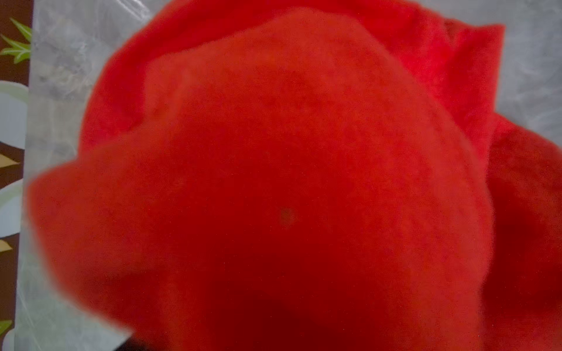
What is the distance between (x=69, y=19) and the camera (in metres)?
0.182

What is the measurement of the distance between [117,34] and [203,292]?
0.718 ft

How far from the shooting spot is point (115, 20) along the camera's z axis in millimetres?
167

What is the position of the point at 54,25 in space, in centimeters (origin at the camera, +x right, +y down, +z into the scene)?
(-21.4, -13.1, 18.7)

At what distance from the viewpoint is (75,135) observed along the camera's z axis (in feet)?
0.574

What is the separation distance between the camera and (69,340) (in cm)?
16.8

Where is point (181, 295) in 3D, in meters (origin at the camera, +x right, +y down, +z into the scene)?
(-0.021, 0.024, 0.041)

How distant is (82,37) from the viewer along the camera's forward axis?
0.176 meters

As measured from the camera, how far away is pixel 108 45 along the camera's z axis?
16.8cm

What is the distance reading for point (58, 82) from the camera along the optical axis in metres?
0.183

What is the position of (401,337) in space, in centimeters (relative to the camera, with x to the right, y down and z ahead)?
(2.5, 3.2, 4.1)

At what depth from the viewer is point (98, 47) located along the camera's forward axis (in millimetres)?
171

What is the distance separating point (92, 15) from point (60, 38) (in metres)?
0.043

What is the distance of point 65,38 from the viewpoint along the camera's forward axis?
0.182 metres
